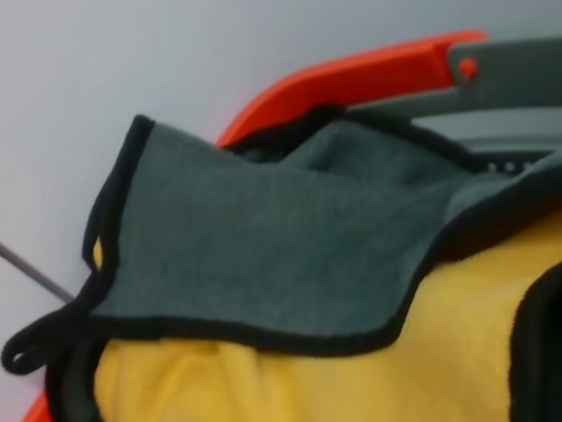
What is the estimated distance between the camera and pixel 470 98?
325 mm

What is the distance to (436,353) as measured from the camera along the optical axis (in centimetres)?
22.9

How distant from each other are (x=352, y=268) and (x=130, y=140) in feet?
0.346

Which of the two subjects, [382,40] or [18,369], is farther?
[382,40]

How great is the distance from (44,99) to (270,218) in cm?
10.6

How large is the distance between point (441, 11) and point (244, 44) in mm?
130

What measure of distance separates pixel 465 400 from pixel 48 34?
225mm

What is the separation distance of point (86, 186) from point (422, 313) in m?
0.168

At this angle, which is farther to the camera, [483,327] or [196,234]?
[196,234]

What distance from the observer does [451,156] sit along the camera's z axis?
0.343 metres

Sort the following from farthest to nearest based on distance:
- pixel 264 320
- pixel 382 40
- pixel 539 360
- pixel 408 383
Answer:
1. pixel 382 40
2. pixel 264 320
3. pixel 408 383
4. pixel 539 360

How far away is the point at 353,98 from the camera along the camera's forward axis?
361 mm

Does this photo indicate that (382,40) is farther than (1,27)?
Yes

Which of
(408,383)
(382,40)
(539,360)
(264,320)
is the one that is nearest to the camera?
(539,360)

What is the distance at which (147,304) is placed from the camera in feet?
1.052

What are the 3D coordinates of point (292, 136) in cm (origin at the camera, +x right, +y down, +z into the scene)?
(0.5, -3.4, 36.5)

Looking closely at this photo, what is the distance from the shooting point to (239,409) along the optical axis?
0.983ft

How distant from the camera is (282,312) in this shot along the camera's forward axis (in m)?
0.314

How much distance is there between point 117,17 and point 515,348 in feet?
0.747

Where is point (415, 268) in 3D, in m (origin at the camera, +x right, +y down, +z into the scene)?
(0.045, 0.019, 0.263)

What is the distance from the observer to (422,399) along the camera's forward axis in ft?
0.775

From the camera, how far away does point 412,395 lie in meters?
0.243

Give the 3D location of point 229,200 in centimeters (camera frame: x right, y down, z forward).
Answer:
(-2.2, -0.4, 33.1)
